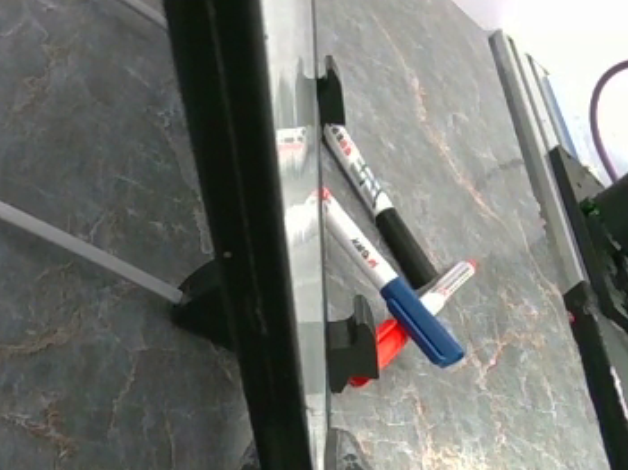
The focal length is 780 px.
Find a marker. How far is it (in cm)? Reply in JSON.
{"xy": [396, 233], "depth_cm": 36.5}
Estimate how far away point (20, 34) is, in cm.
27.0
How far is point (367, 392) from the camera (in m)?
0.293
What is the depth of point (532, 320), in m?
0.436
